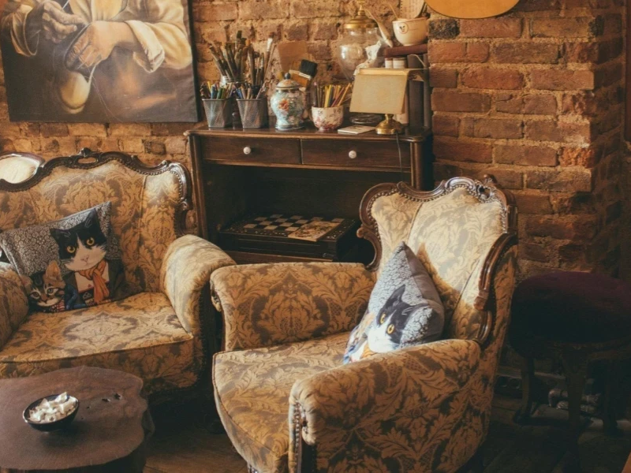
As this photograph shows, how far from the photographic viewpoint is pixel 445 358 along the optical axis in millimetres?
2005

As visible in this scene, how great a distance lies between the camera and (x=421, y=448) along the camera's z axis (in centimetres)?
201

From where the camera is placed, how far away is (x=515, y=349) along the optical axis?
8.47 feet

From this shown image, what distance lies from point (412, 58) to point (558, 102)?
0.57m

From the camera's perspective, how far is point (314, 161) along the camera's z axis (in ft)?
10.2

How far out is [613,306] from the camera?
2.47 meters

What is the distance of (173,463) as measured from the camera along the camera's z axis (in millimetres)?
2659

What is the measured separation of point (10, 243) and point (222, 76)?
1062mm

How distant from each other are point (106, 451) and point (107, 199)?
1.33 meters

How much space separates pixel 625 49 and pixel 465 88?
1.97ft

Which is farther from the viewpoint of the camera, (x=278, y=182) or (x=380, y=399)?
(x=278, y=182)

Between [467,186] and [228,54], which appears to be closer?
[467,186]

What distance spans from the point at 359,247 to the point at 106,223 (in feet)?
3.45

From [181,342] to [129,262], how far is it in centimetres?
54

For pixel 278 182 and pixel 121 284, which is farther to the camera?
pixel 278 182

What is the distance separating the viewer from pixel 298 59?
3.36 m

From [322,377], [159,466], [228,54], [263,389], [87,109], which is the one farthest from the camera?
[87,109]

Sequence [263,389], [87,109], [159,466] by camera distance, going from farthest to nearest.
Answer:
[87,109], [159,466], [263,389]

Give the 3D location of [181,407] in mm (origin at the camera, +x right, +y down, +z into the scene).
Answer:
(-500, 638, 3010)

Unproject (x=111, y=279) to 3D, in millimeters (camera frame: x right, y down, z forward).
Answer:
(-754, 159, 2991)

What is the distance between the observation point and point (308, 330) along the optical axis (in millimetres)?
2545

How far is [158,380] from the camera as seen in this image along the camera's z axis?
268cm

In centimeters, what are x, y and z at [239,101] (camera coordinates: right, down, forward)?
(-30, -54, 322)
